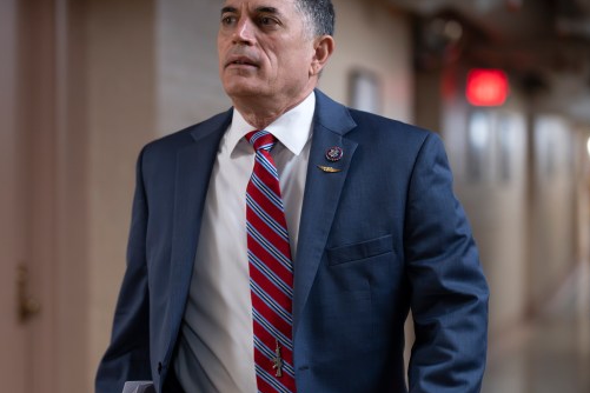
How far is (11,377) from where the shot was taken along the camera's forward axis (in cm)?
410

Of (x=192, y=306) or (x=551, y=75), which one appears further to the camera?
(x=551, y=75)

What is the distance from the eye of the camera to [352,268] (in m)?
2.01

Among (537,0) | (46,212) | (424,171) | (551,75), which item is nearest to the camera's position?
(424,171)

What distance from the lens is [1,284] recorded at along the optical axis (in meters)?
4.04

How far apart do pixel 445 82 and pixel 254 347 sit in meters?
7.74

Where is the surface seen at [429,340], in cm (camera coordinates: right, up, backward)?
(23, -24, -199)

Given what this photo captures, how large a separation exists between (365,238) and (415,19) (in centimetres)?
708

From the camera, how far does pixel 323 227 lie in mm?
2001

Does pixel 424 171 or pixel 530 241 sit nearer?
pixel 424 171

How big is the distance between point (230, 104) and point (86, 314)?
120 centimetres

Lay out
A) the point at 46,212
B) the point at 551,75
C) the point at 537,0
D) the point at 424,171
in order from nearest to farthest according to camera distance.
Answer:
the point at 424,171 < the point at 46,212 < the point at 537,0 < the point at 551,75

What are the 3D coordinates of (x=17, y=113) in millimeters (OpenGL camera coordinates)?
(-999, 299, -4146)

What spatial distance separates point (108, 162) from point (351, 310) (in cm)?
255

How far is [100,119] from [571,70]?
7.91m

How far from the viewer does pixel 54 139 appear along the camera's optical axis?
13.9ft

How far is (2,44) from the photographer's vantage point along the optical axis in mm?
4053

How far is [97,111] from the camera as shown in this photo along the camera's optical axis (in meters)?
4.41

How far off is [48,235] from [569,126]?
639 inches

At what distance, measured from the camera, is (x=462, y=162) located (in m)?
9.71

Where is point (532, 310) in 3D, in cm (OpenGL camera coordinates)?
(271, -130, -1351)

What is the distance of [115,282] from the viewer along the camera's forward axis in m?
4.39

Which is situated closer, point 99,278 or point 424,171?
point 424,171
